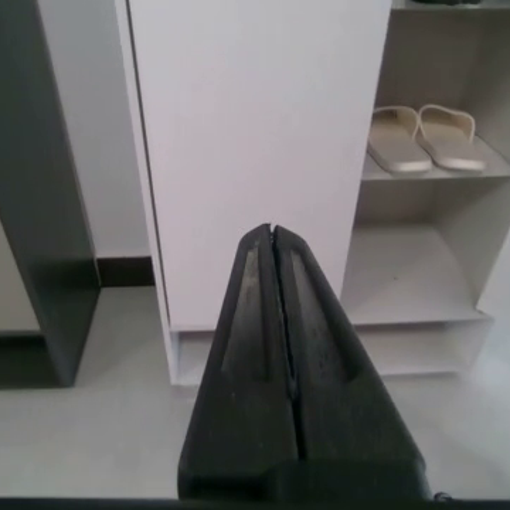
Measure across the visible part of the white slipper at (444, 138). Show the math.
Physical span ~ 7.6 cm
Edge pixels: (418, 138), (472, 138)
Span in the image = 472 - 418 = 54 px
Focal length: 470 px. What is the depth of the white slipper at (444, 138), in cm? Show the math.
Distance = focal length * physical span / span in the image = 470 * 7.6 / 54 = 66.1 cm
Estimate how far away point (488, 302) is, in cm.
64.8
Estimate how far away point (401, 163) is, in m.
0.57
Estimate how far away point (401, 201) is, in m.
0.83
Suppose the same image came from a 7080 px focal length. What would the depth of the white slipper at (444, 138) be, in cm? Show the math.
Distance = focal length * physical span / span in the image = 7080 * 7.6 / 54 = 996.4 cm
